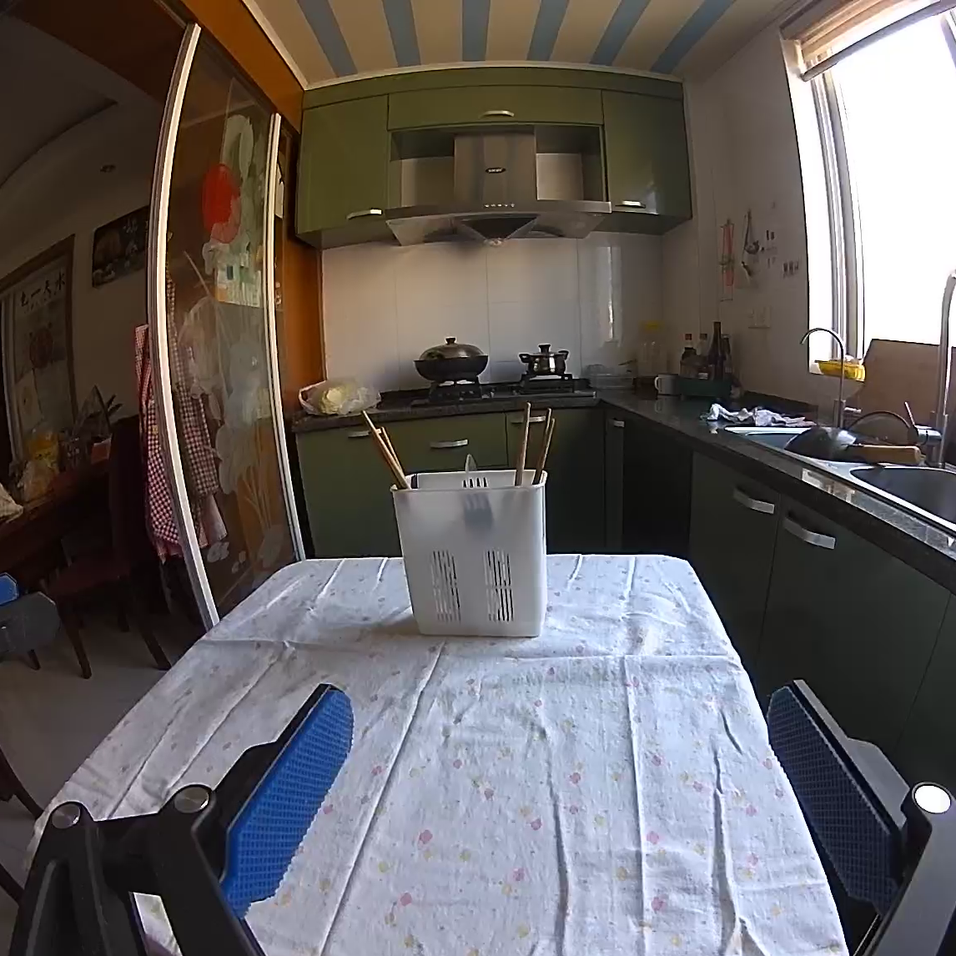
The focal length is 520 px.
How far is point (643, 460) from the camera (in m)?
1.58
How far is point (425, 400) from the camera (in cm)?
207.6
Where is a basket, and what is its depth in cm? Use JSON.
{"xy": [472, 532], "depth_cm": 46.8}
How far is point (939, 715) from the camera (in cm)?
46.5
